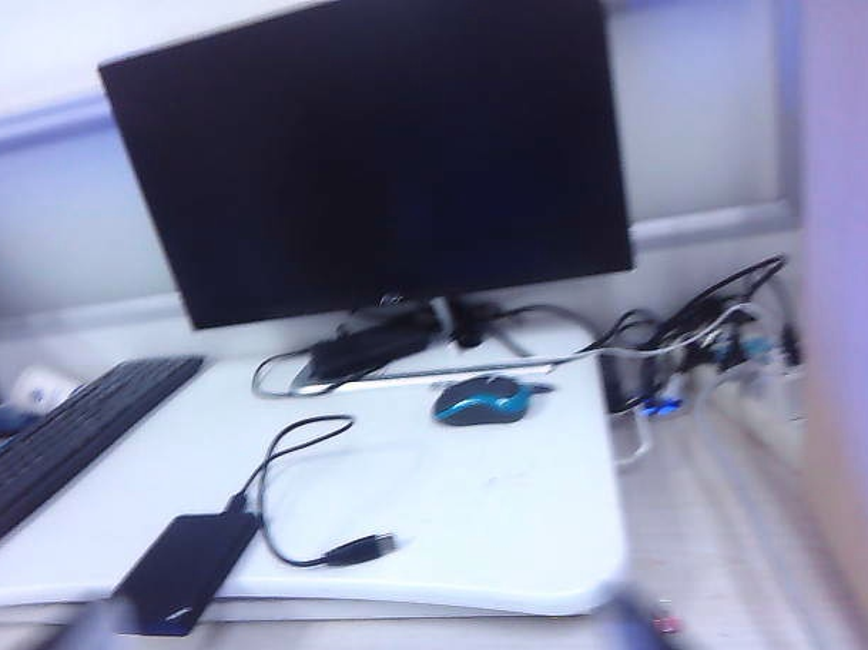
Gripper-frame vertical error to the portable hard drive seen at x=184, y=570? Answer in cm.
down 32 cm
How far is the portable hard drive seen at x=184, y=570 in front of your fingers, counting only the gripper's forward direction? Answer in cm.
26 cm
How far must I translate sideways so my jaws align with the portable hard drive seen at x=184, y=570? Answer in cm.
left 18 cm
